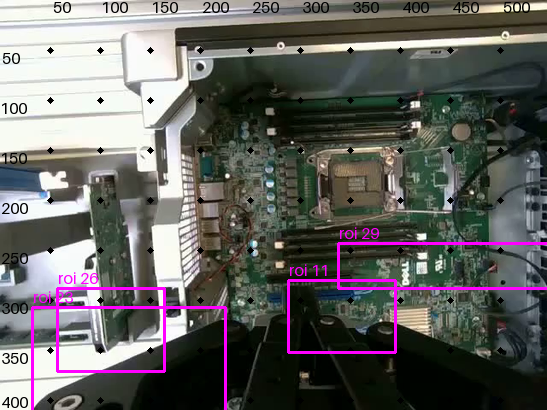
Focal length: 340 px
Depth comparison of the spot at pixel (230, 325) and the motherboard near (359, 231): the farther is the motherboard near (359, 231).
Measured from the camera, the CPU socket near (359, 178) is 354mm away.
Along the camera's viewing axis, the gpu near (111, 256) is 319mm out.
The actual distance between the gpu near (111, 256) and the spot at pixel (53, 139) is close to 162mm.
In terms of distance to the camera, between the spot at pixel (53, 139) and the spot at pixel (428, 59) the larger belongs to the spot at pixel (53, 139).
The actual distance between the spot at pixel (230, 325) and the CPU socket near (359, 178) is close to 276mm.
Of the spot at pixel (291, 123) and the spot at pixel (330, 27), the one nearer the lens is the spot at pixel (330, 27).
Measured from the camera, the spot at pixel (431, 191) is 355mm away.
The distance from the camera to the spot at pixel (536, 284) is 366mm.
